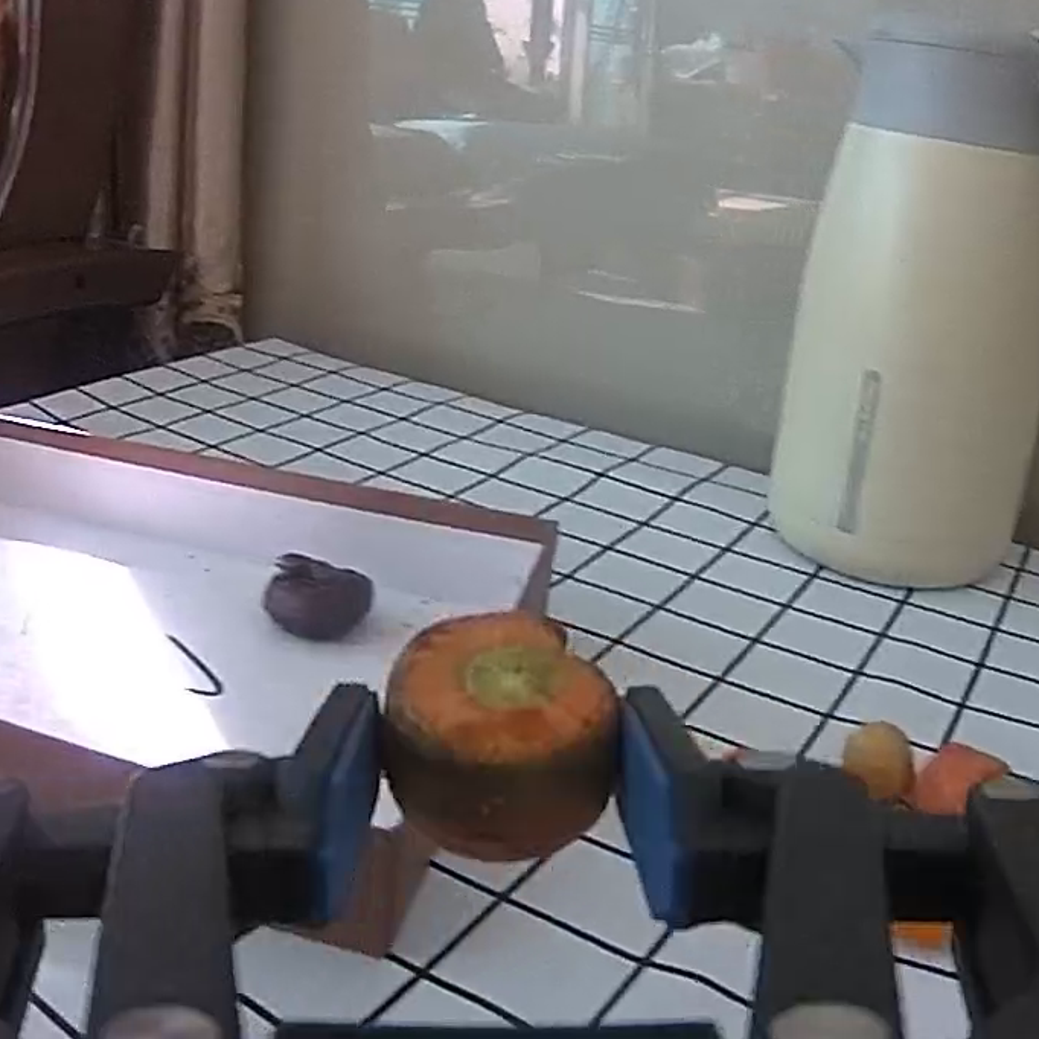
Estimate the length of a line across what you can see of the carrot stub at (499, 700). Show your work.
Physical span ~ 3.1 cm
Endpoints: (495, 613), (509, 860)
Span in pixels = sqrt((509 - 495)**2 + (860 - 613)**2) = 247 px
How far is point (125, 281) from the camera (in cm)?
81.2
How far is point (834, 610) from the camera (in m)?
0.51
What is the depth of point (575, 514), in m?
0.59
